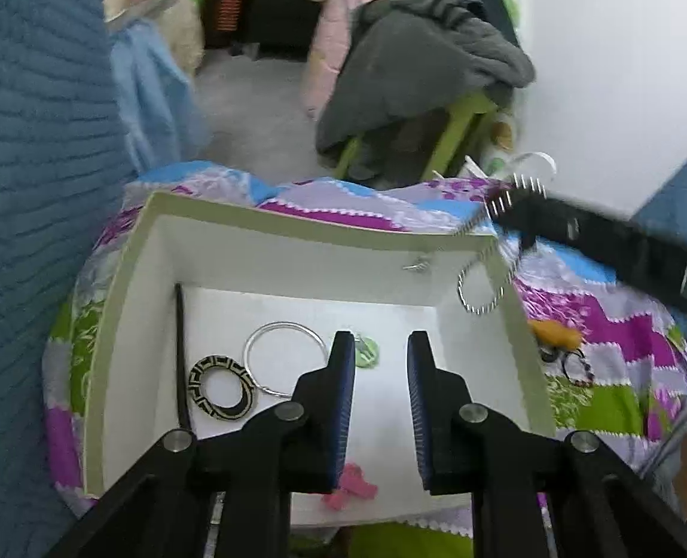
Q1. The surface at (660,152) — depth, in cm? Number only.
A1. 45

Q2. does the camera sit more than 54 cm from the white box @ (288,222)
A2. no

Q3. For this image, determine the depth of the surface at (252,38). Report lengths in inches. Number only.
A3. 48

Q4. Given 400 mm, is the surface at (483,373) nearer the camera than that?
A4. yes

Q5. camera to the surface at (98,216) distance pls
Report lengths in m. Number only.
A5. 0.23

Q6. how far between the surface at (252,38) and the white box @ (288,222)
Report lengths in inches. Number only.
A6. 56

